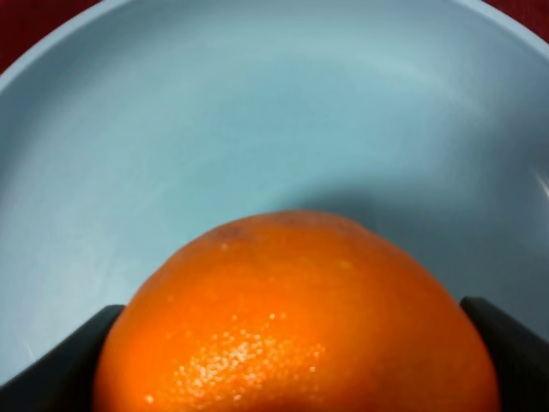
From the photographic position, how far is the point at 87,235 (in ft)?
0.53

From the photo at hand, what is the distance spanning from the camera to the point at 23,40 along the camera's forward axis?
0.570 ft

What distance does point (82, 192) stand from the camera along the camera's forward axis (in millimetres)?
165

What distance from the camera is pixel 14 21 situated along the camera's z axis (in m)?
0.17

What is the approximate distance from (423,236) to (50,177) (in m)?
0.12

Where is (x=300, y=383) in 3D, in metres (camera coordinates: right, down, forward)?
(0.003, 0.025, 0.074)

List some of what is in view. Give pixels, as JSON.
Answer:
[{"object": "plate", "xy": [258, 112]}, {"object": "mandarin", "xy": [296, 322]}]

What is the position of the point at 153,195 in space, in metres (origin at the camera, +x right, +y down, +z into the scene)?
(-0.040, -0.004, 0.166)

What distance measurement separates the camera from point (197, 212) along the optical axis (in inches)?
6.56

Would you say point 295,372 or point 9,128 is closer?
point 295,372

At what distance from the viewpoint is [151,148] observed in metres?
0.17

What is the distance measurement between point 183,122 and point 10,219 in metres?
0.06

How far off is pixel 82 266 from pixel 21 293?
0.059 ft

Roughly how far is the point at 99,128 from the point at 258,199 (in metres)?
0.06

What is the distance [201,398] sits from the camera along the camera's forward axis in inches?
2.91

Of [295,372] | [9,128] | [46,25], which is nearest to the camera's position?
[295,372]

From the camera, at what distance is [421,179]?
169 mm
